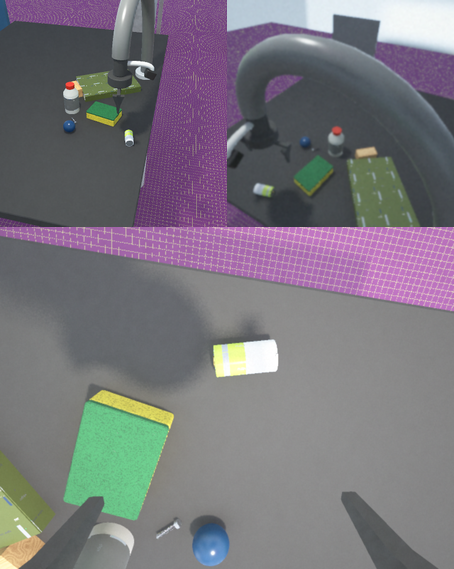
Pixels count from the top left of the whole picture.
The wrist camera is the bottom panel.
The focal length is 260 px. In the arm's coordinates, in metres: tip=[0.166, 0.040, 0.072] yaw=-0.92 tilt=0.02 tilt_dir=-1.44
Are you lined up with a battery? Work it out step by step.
Battery: pixel (245, 358)
Going straight down, the gripper lands at: (220, 393)
Error right in the image ~ 0.020 m
Error up in the image ~ 0.038 m
Image right, in the arm's axes = (cos(yaw), sin(yaw)) = (cos(-0.92), sin(-0.92)) = (0.606, -0.796)
Image up, in the arm's axes = (-sin(yaw), cos(yaw)) = (0.796, 0.606)
Move = error right * image right + error up * image up = 0.020 * (0.606, -0.796) + 0.038 * (0.796, 0.606) = (0.042, 0.007) m
Target = tip + move = (0.166, 0.040) + (0.042, 0.007) = (0.208, 0.047) m
Distance to move = sqrt(0.042**2 + 0.007**2) = 0.043 m
Lined up (within 0.02 m)? 0.043 >= 0.02, so no
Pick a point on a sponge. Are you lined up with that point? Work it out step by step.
Sponge: pixel (116, 453)
Going straight down, the gripper lands at: (220, 393)
Error right in the image ~ -0.090 m
Error up in the image ~ -0.041 m
Image right, in the arm's axes = (cos(yaw), sin(yaw)) = (cos(-0.92), sin(-0.92)) = (0.606, -0.796)
Image up, in the arm's axes = (-sin(yaw), cos(yaw)) = (0.796, 0.606)
Move = error right * image right + error up * image up = -0.090 * (0.606, -0.796) + (-0.041) * (0.796, 0.606) = (-0.087, 0.047) m
Target = tip + move = (0.166, 0.040) + (-0.087, 0.047) = (0.079, 0.087) m
Distance to move = sqrt((-0.087)**2 + 0.047**2) = 0.099 m
Lined up (within 0.02 m)? 0.099 >= 0.02, so no
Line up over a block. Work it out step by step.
Block: pixel (19, 553)
Going straight down, the gripper lands at: (220, 393)
Error right in the image ~ -0.211 m
Error up in the image ~ -0.163 m
Image right, in the arm's axes = (cos(yaw), sin(yaw)) = (cos(-0.92), sin(-0.92)) = (0.606, -0.796)
Image up, in the arm's axes = (-sin(yaw), cos(yaw)) = (0.796, 0.606)
Move = error right * image right + error up * image up = -0.211 * (0.606, -0.796) + (-0.163) * (0.796, 0.606) = (-0.258, 0.069) m
Target = tip + move = (0.166, 0.040) + (-0.258, 0.069) = (-0.092, 0.109) m
Distance to move = sqrt((-0.258)**2 + 0.069**2) = 0.267 m
Lined up before moving (within 0.02 m)? 0.267 >= 0.02, so no
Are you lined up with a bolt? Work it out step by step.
Bolt: pixel (169, 528)
Going straight down, the gripper lands at: (220, 393)
Error right in the image ~ -0.058 m
Error up in the image ~ -0.153 m
Image right, in the arm's axes = (cos(yaw), sin(yaw)) = (cos(-0.92), sin(-0.92)) = (0.606, -0.796)
Image up, in the arm's axes = (-sin(yaw), cos(yaw)) = (0.796, 0.606)
Move = error right * image right + error up * image up = -0.058 * (0.606, -0.796) + (-0.153) * (0.796, 0.606) = (-0.157, -0.047) m
Target = tip + move = (0.166, 0.040) + (-0.157, -0.047) = (0.009, -0.007) m
Distance to move = sqrt((-0.157)**2 + (-0.047)**2) = 0.164 m
Lined up (within 0.02 m)? 0.164 >= 0.02, so no
